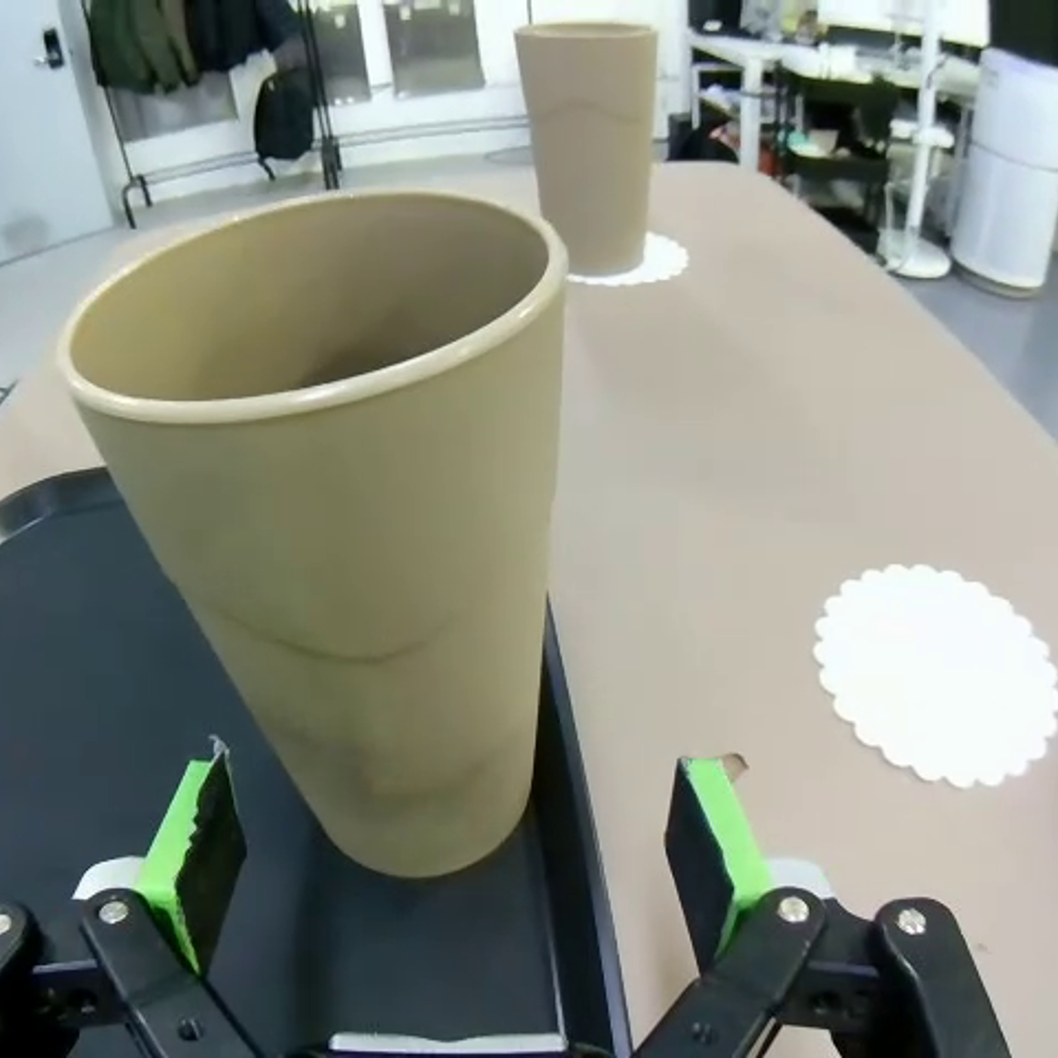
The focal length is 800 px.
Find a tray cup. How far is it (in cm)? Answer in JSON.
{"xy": [351, 600], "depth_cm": 12.0}
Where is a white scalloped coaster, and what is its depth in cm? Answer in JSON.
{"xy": [944, 682], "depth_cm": 23.2}
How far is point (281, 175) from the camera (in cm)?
355.5
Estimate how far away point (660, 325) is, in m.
0.422
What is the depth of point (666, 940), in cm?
18.9
